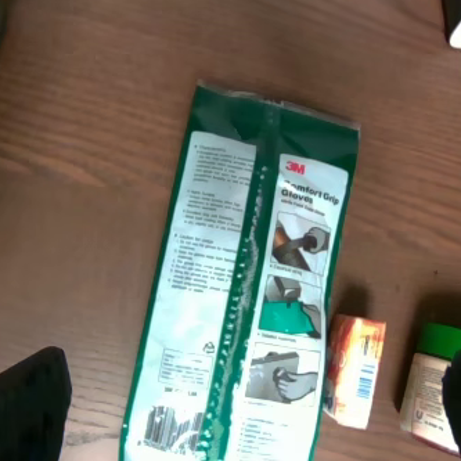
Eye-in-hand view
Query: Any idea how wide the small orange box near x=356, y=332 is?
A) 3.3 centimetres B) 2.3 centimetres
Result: A) 3.3 centimetres
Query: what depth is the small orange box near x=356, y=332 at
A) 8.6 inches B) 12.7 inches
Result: B) 12.7 inches
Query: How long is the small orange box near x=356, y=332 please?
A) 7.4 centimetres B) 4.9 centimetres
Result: A) 7.4 centimetres
